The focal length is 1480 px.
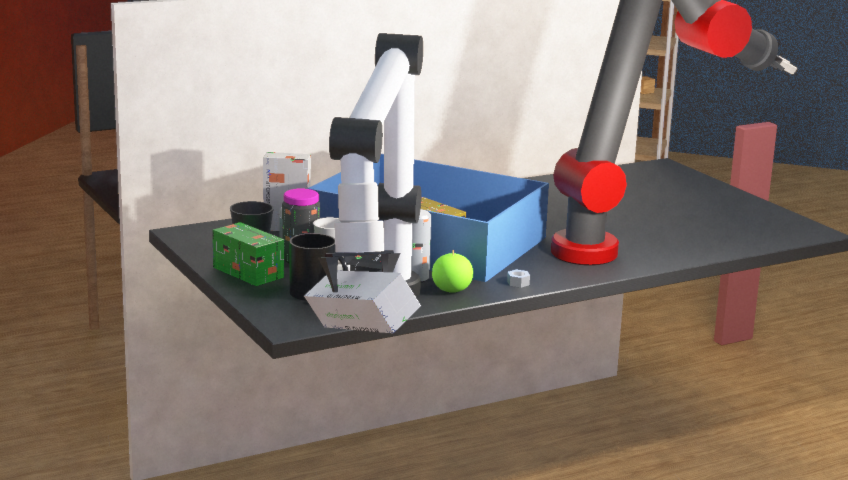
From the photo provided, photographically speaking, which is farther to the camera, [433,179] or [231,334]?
[231,334]

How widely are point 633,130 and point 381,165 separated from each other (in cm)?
85.9

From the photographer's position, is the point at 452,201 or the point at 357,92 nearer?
the point at 452,201

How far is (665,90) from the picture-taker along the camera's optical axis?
4668 millimetres

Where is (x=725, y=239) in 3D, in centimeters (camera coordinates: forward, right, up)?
(311.4, 63.6, 0.1)

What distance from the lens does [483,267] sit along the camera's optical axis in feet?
9.281

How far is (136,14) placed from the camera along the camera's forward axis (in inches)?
120.27

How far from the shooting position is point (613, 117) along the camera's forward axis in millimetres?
2878

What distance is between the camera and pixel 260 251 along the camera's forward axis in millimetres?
2763

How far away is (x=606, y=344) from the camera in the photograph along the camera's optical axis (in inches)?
156.44

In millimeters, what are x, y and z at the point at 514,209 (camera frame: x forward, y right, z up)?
(2903, 178, 60)

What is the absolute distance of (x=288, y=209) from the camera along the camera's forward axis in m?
2.853

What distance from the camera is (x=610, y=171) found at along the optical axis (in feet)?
9.493

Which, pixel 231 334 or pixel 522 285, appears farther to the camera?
pixel 231 334

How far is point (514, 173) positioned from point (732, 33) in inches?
36.34

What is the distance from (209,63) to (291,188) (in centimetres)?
35.5

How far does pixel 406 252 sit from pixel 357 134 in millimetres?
416
